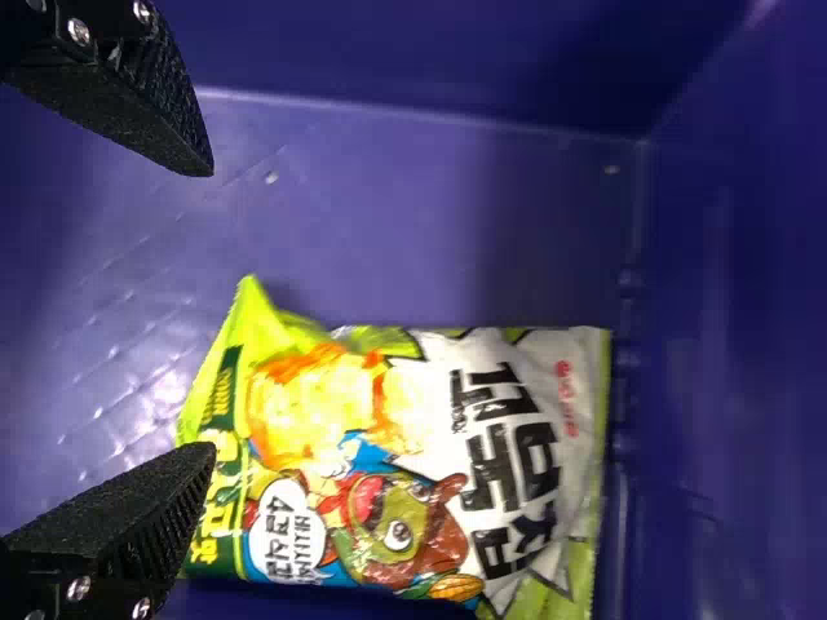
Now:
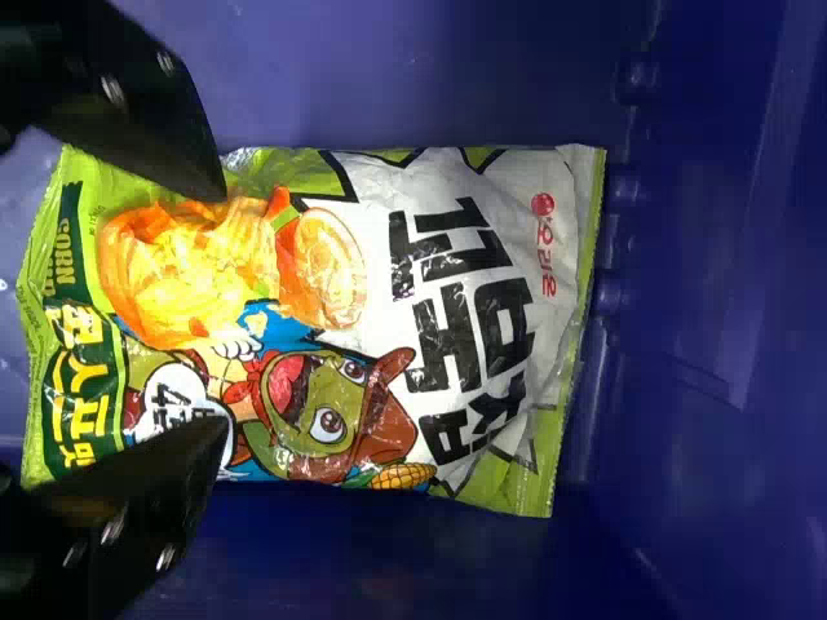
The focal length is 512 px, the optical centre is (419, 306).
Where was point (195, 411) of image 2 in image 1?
[297, 518]
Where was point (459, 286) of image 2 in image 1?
[501, 425]
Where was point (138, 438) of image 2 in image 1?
[251, 539]
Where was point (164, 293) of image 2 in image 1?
[288, 423]
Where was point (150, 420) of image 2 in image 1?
[262, 524]
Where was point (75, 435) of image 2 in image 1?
[205, 534]
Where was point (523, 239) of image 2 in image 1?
[548, 393]
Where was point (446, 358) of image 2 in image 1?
[491, 483]
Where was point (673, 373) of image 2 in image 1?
[678, 502]
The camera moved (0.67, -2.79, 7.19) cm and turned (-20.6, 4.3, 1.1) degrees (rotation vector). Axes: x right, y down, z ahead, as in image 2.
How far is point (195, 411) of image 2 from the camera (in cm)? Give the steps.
Match in image 1: (297, 518)
Lens distortion: small
Corrected for the turn = (297, 518) rotated by (20.6, -4.3, -1.1) degrees = (269, 327)
Parallax in y = 327 − 411 = -84 px
Pixels from centre = 327 − 306 = 21 px
Depth = (focal length × move down − pixels from centre × move ahead) / parallax = (512 × (-2.79) − 21 × 7.19) / (-84) = (-1428.48 − 150.99) / (-84) = -1579.47 / (-84) = 18.8 cm
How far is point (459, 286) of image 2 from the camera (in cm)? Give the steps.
Match in image 1: (501, 425)
Lens distortion: small
Corrected for the turn = (501, 425) rotated by (20.6, -4.3, -1.1) degrees = (461, 237)
Parallax in y = 237 − 286 = -49 px
Pixels from centre = 237 − 306 = -69 px
Depth = (focal length × move down − pixels from centre × move ahead) / parallax = (512 × (-2.79) − (-69) × 7.19) / (-49) = (-1428.48 − (-496.11)) / (-49) = -932.37 / (-49) = 19.0 cm
